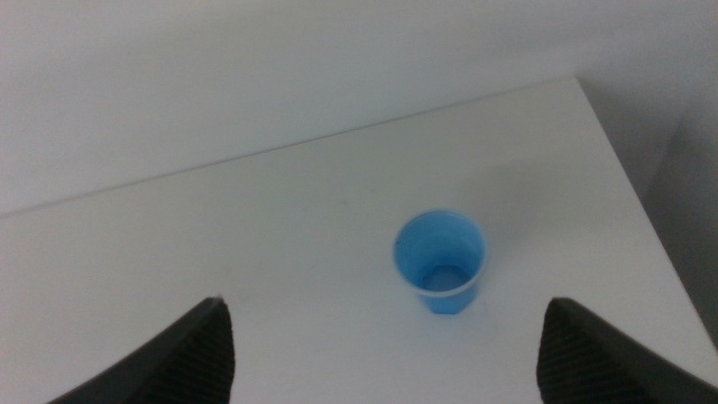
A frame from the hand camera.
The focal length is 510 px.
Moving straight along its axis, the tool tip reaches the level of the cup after 29 cm.
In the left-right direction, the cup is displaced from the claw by 7 cm to the right.
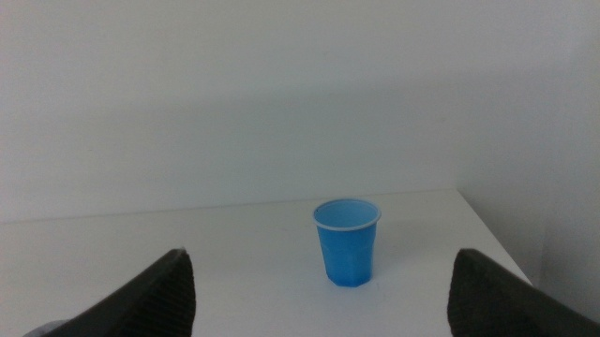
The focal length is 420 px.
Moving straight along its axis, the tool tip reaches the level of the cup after 26 cm.
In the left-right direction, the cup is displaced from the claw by 4 cm to the right.
